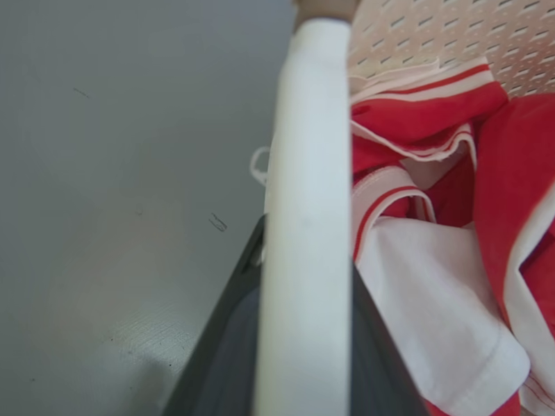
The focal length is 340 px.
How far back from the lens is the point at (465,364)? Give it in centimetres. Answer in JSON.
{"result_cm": 13.0}
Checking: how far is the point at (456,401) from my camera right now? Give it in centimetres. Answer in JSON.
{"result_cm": 13.4}
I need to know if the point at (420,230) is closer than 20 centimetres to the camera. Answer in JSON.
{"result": true}
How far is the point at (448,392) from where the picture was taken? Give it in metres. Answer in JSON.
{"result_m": 0.135}
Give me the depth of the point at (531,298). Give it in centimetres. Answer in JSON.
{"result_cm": 12.6}
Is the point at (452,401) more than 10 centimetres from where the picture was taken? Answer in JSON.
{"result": true}
